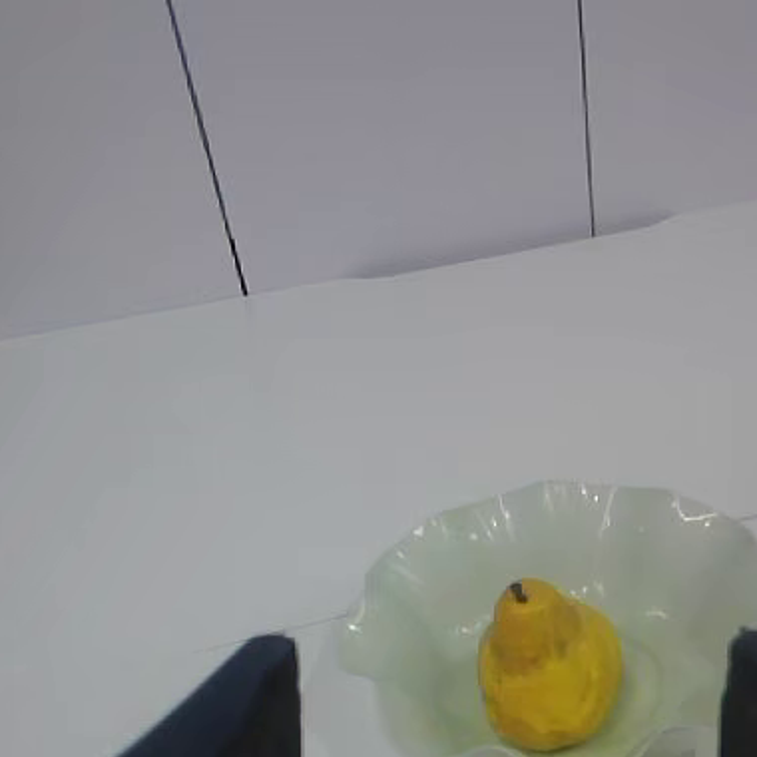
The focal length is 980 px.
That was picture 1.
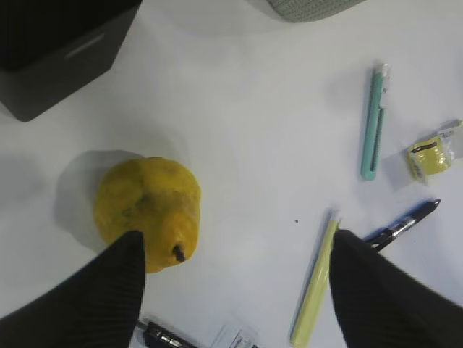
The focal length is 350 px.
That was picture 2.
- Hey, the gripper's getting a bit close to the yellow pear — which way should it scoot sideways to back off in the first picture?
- Left.
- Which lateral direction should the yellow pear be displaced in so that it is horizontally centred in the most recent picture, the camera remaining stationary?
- Right.
